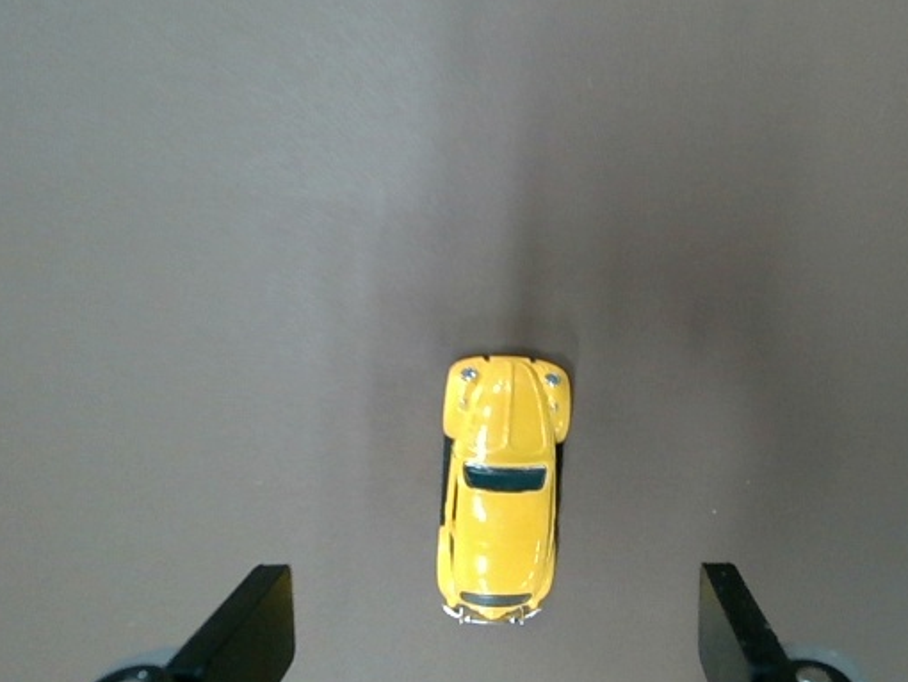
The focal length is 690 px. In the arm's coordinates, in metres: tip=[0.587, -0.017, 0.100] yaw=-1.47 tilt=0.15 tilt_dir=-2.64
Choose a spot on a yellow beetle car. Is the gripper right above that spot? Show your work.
Yellow beetle car: at (506, 422)
Going straight down, the gripper lands at: (498, 440)
Error right in the image: about 0.003 m
Error up in the image: about 0.006 m
Image right, in the arm's axes = (cos(yaw), sin(yaw)) = (cos(-1.47), sin(-1.47)) = (0.101, -0.995)
Image up, in the arm's axes = (-sin(yaw), cos(yaw)) = (0.995, 0.101)
Move = error right * image right + error up * image up = 0.003 * (0.101, -0.995) + 0.006 * (0.995, 0.101) = (0.006, -0.002) m
New position = tip + move = (0.587, -0.017) + (0.006, -0.002) = (0.593, -0.019) m
Distance to move = sqrt(0.006^2 + (-0.002)^2) = 0.006 m
Lined up (within 0.02 m)? 0.006 < 0.02, so yes
